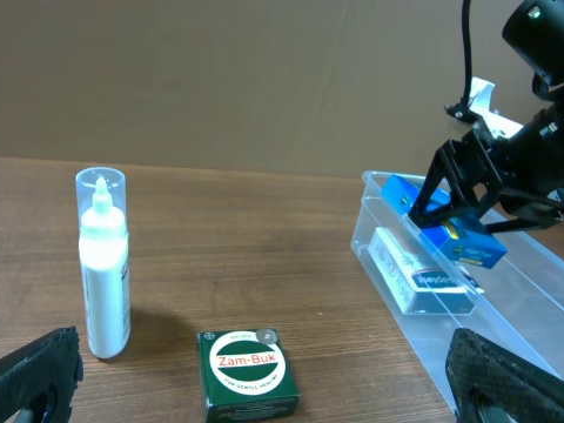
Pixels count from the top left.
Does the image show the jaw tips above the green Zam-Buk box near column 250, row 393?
Yes.
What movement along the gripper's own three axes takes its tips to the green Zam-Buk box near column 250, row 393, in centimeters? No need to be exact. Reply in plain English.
Getting the fingertips onto the green Zam-Buk box near column 250, row 393 requires moving 1 cm to the left, 15 cm down and 11 cm forward.
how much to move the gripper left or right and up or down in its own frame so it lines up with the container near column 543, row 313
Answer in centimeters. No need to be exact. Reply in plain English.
The alignment correction needed for the container near column 543, row 313 in gripper coordinates is 26 cm to the right and 17 cm down.
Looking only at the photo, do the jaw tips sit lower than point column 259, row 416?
No.
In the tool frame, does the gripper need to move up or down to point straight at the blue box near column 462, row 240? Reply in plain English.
For pointing at the blue box near column 462, row 240, the required vertical shift in the gripper's frame is down.
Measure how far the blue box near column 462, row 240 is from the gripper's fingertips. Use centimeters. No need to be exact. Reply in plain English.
The blue box near column 462, row 240 is located 31 cm from the end effector's fingertips.
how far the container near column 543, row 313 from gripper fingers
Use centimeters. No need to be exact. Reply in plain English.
From the end effector fingertips to the container near column 543, row 313 it is 37 cm.
